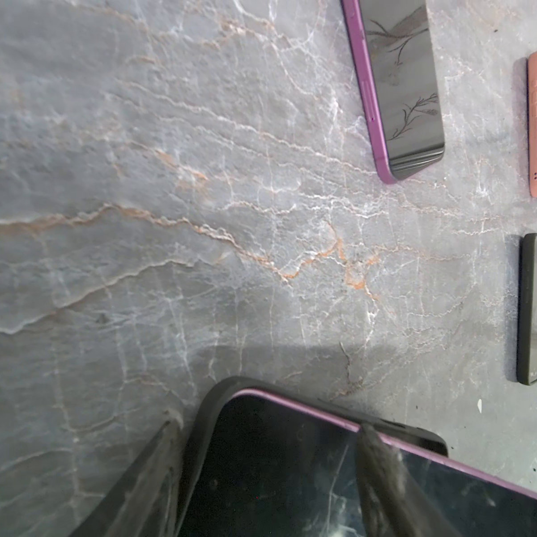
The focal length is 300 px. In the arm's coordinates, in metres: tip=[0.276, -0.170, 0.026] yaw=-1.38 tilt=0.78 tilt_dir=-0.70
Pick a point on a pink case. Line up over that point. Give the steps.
Pink case: at (536, 150)
Going straight down, the gripper lands at: (257, 433)
Offset right in the picture ≈ 0.383 m
Offset up in the picture ≈ 0.169 m
Picture right, in the arm's axes = (cos(yaw), sin(yaw)) = (cos(-1.38), sin(-1.38)) = (0.190, -0.982)
Picture up, in the arm's axes = (-sin(yaw), cos(yaw)) = (0.982, 0.190)
Move = offset right × picture right + offset up × picture up = 0.383 × (0.190, -0.982) + 0.169 × (0.982, 0.190) = (0.239, -0.344) m
Target = tip + move = (0.276, -0.170) + (0.239, -0.344) = (0.515, -0.514) m
Length of the move = √(0.239² + (-0.344)²) = 0.419 m
Lined up before the move (within 0.02 m)? 0.419 ≥ 0.02, so no
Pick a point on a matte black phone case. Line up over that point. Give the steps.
Matte black phone case: at (527, 245)
Going straight down, the gripper lands at: (257, 433)
Offset right in the picture ≈ 0.352 m
Offset up in the picture ≈ 0.070 m
Picture right, in the arm's axes = (cos(yaw), sin(yaw)) = (cos(-1.38), sin(-1.38)) = (0.190, -0.982)
Picture up, in the arm's axes = (-sin(yaw), cos(yaw)) = (0.982, 0.190)
Move = offset right × picture right + offset up × picture up = 0.352 × (0.190, -0.982) + 0.070 × (0.982, 0.190) = (0.136, -0.332) m
Target = tip + move = (0.276, -0.170) + (0.136, -0.332) = (0.412, -0.502) m
Length of the move = √(0.136² + (-0.332)²) = 0.359 m
Lined up before the move (within 0.02 m)? 0.359 ≥ 0.02, so no
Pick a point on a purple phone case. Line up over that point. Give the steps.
Purple phone case: at (360, 73)
Going straight down, the gripper lands at: (257, 433)
Offset right in the picture ≈ 0.074 m
Offset up in the picture ≈ 0.142 m
Picture right, in the arm's axes = (cos(yaw), sin(yaw)) = (cos(-1.38), sin(-1.38)) = (0.190, -0.982)
Picture up, in the arm's axes = (-sin(yaw), cos(yaw)) = (0.982, 0.190)
Move = offset right × picture right + offset up × picture up = 0.074 × (0.190, -0.982) + 0.142 × (0.982, 0.190) = (0.154, -0.046) m
Target = tip + move = (0.276, -0.170) + (0.154, -0.046) = (0.430, -0.216) m
Length of the move = √(0.154² + (-0.046)²) = 0.161 m
Lined up before the move (within 0.02 m)? 0.161 ≥ 0.02, so no
